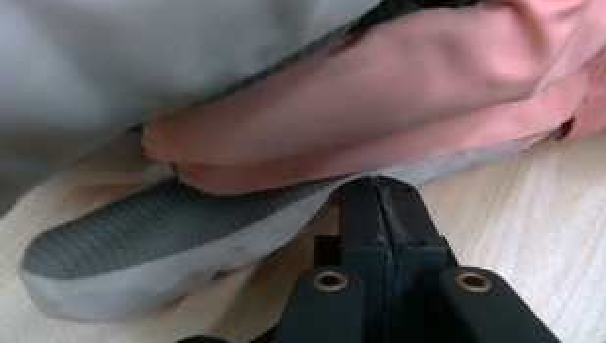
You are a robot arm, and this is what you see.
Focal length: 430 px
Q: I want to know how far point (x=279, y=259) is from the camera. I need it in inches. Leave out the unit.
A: 4.7
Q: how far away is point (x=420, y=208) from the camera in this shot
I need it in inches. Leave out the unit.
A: 3.4
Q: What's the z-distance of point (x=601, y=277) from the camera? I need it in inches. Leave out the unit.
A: 4.7
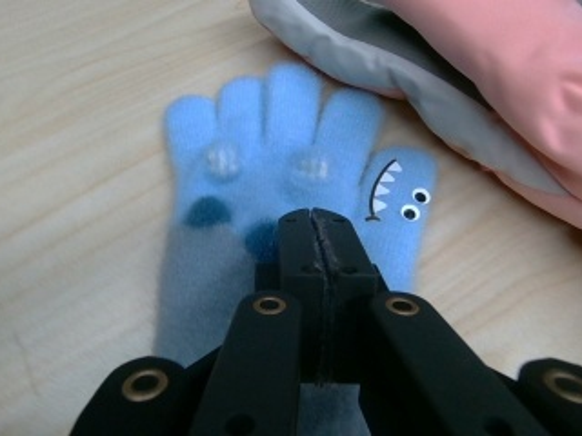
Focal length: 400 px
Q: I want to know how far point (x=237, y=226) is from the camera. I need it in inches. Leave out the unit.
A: 4.1
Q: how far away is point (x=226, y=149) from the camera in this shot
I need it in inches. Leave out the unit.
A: 5.2
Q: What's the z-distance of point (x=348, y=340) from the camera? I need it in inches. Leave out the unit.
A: 3.1
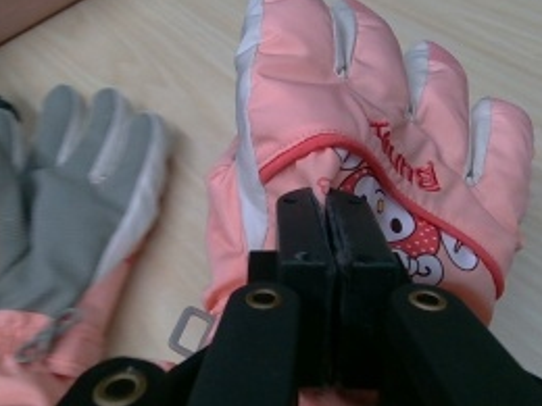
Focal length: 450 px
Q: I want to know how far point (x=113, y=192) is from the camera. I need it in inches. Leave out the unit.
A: 9.3
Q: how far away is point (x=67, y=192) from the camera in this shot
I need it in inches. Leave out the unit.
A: 9.1
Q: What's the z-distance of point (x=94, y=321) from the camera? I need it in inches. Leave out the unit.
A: 8.1
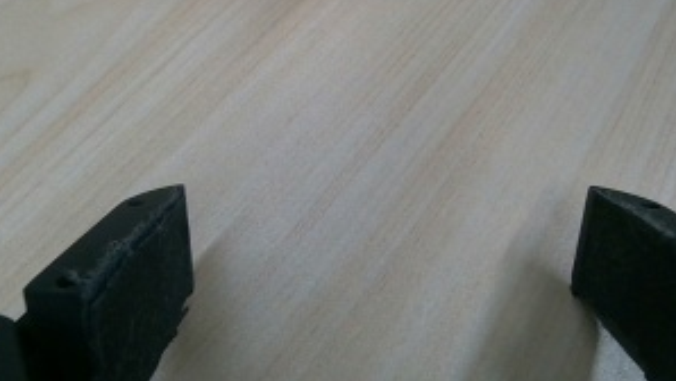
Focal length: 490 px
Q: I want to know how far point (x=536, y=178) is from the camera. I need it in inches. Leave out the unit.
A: 4.6
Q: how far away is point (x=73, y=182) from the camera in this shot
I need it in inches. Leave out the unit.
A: 4.5
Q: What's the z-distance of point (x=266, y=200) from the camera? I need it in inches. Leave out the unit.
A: 4.5
